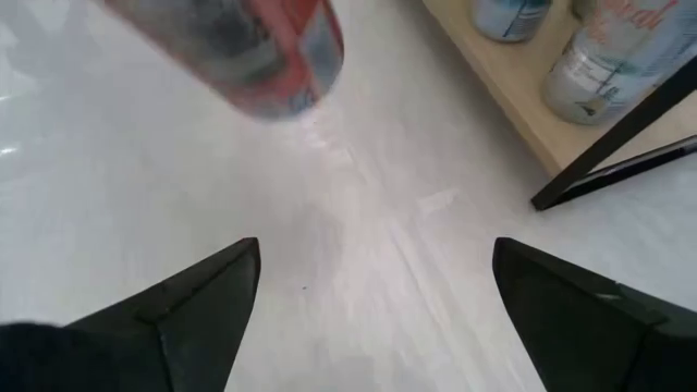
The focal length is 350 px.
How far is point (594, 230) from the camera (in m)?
0.261
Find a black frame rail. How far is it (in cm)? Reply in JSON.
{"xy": [577, 181], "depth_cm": 23.0}
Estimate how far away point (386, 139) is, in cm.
30.0
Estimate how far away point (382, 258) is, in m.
0.252
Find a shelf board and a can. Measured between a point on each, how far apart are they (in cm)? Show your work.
Shelf board: pixel (512, 65), depth ≈ 27.4 cm
Can: pixel (506, 20), depth ≈ 26.7 cm
Offset across the image ≈ 3.4 cm
Depth offset = 27.4 − 26.7 = 0.7 cm
Straight-line distance = √(offset across the image² + depth offset²) = √(3.4² + 0.7²) = 3.5 cm
